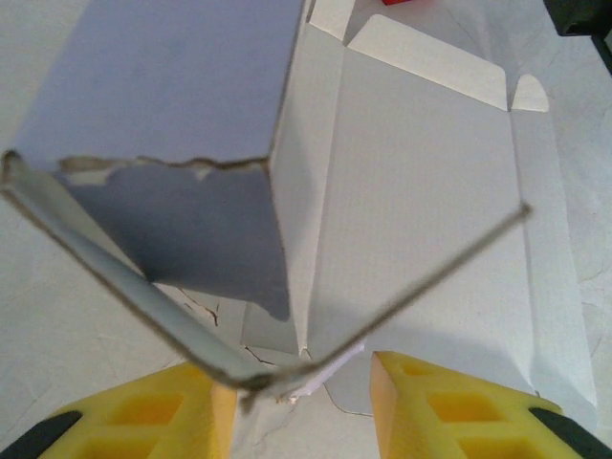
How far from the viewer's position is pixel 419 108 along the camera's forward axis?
0.247 metres

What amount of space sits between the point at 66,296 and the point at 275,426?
97 mm

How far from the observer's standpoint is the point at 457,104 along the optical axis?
0.262 m

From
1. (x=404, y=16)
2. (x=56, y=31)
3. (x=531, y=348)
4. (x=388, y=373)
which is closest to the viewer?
(x=388, y=373)

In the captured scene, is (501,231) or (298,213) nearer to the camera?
(298,213)

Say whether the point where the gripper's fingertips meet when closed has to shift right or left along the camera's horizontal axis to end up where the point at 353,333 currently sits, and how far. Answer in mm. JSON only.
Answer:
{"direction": "right", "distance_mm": 24}

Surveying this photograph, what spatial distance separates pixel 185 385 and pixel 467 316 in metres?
0.173

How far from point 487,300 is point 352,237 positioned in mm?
88

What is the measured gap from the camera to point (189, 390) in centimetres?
7.1

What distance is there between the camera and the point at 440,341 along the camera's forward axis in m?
0.192

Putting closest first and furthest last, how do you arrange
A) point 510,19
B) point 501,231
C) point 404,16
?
point 501,231 < point 404,16 < point 510,19

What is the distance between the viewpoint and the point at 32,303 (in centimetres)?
13.7

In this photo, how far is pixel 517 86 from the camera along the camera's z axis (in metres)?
0.296

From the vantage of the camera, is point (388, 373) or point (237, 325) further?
point (237, 325)

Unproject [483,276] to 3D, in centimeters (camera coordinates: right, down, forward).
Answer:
(10.6, 2.7, 21.6)

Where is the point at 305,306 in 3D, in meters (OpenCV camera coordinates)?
(0.002, 0.035, 0.173)

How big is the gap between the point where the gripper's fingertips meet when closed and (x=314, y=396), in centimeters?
7.7

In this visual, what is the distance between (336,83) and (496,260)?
5.68 inches

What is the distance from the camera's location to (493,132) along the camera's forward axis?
0.872 ft

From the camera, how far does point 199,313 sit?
0.156 metres

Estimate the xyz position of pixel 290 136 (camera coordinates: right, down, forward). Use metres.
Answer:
(-0.006, -0.051, 0.203)

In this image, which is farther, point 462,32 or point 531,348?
point 462,32

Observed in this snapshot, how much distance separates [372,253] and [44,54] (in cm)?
18.3

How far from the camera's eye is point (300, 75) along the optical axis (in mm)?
221

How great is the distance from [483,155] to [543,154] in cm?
6.3

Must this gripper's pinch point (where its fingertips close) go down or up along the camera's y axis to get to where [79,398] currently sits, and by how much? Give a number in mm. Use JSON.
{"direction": "down", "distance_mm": 25}

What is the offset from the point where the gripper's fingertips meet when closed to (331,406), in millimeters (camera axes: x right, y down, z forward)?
(13, 41, 69)
